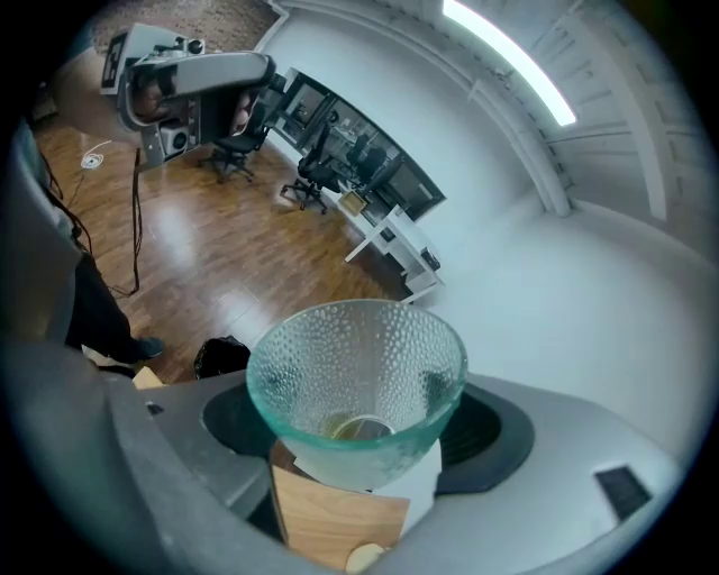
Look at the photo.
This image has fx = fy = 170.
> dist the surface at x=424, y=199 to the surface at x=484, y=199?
Roughly 31.4 inches in a straight line.
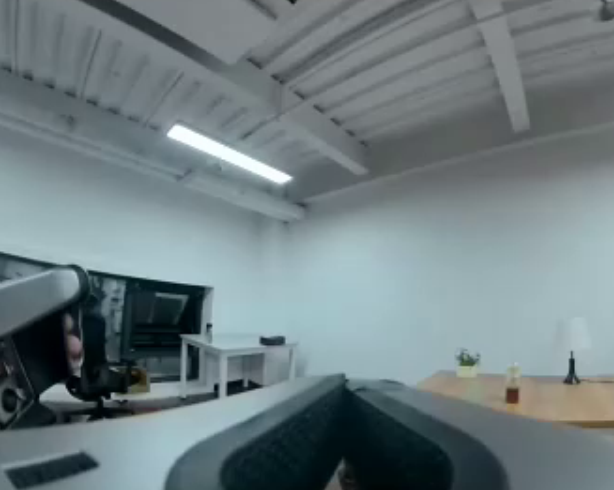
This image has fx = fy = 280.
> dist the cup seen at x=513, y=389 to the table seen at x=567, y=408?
Roughly 8.2 inches in a straight line.
